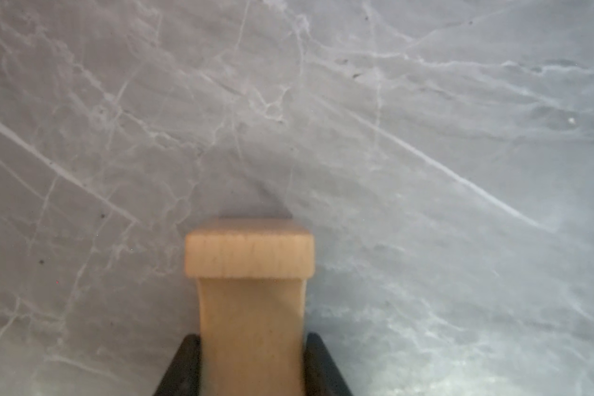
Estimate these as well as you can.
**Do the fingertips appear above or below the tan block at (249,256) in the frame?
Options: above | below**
below

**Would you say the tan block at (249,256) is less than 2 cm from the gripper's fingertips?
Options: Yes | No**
No

